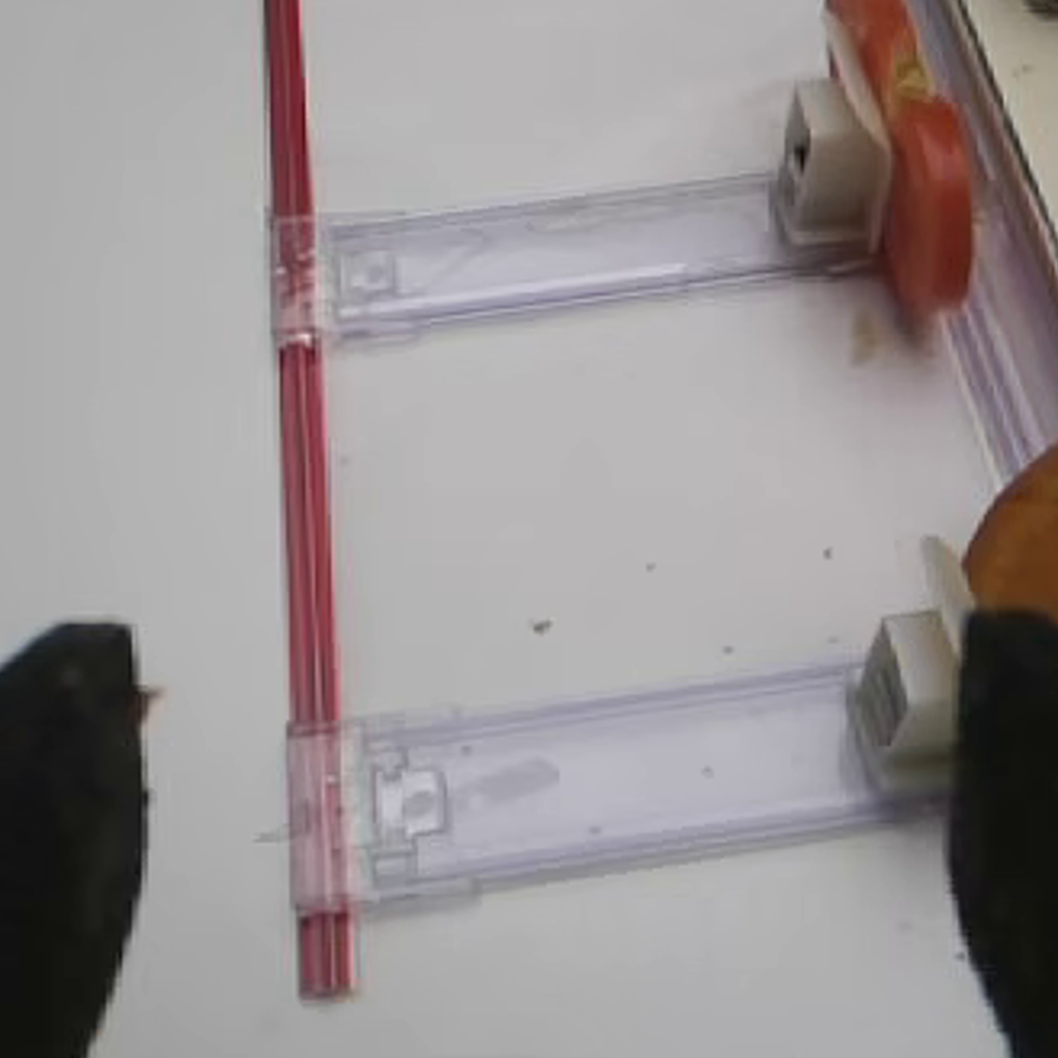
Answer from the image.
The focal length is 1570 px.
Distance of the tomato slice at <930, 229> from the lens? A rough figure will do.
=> 0.35 m
